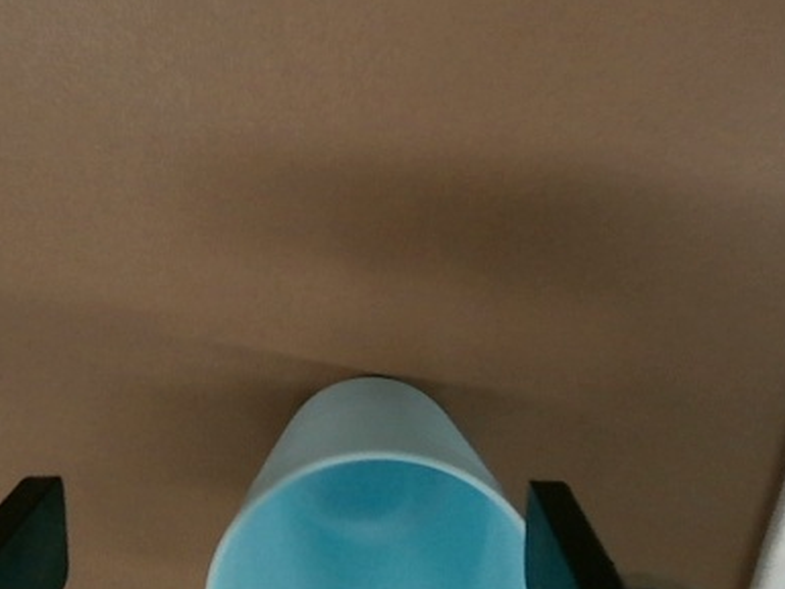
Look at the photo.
**Question:** What side-to-side motion aligns the claw with the cup?
**Answer:** right by 17 mm

**Question:** Using the camera on the wrist, should the hand be nudged up or down to point right at the cup?
**Answer:** down

**Question:** how far is the cup in front of gripper along the direction its pointing
**Answer:** roughly 66 mm

